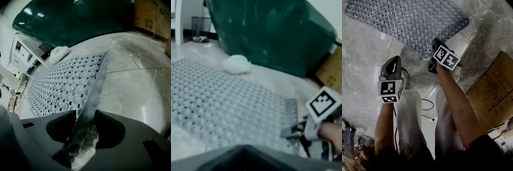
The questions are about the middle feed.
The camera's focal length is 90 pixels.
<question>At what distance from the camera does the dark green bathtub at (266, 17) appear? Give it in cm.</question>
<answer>50.3 cm from the camera.</answer>
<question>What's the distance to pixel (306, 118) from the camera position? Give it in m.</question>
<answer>Close to 0.210 m.</answer>
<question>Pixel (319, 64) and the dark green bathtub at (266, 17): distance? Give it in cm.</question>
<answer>Around 81.3 cm.</answer>
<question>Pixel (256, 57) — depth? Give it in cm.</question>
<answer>The camera is 69.1 cm from pixel (256, 57).</answer>
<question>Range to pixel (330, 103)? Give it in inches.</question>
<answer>It's about 6.4 in away.</answer>
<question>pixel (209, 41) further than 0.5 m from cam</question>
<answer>yes</answer>
